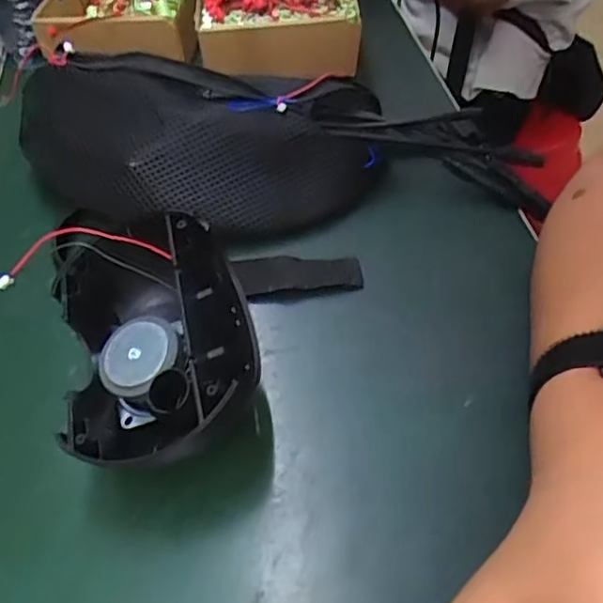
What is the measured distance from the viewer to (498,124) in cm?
85.4

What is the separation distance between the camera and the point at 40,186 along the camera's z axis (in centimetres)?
45.3

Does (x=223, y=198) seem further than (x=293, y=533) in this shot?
Yes

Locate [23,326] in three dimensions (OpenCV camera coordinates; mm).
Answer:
(-180, 16, 404)

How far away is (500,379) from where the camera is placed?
0.36 metres

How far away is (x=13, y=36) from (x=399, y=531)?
1.856ft

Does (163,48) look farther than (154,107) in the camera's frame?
Yes

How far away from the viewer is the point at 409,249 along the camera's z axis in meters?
0.42

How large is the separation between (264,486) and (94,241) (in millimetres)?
159

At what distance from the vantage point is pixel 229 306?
1.156 feet

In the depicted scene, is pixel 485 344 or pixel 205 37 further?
pixel 205 37

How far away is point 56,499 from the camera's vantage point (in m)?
0.32

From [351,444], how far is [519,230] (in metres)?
0.20

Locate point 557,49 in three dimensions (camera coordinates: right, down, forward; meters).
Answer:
(0.335, -0.330, 0.819)

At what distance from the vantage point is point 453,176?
1.461 feet

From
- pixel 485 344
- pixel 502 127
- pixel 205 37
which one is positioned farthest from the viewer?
pixel 502 127

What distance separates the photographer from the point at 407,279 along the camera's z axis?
408 mm

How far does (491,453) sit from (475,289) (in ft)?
0.38

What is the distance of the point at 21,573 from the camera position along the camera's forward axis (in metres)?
0.29

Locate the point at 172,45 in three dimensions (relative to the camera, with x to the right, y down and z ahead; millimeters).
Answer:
(-111, -221, 539)

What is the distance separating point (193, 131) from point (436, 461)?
258 mm

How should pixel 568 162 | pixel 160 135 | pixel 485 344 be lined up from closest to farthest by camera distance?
pixel 485 344 < pixel 160 135 < pixel 568 162

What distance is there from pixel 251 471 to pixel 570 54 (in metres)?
0.77
